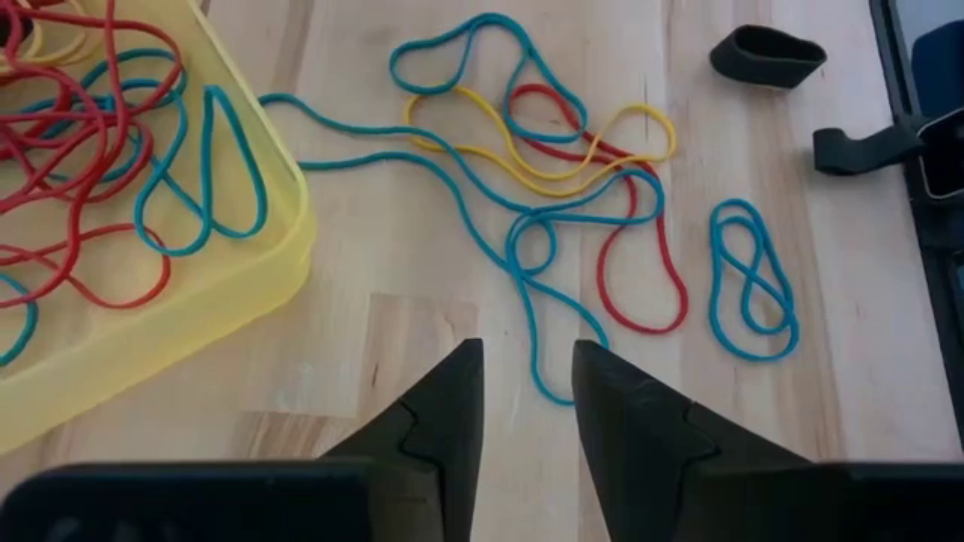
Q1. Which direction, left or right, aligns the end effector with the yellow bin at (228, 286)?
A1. That's left.

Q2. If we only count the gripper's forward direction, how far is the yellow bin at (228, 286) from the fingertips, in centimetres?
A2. Still 2.3 centimetres.

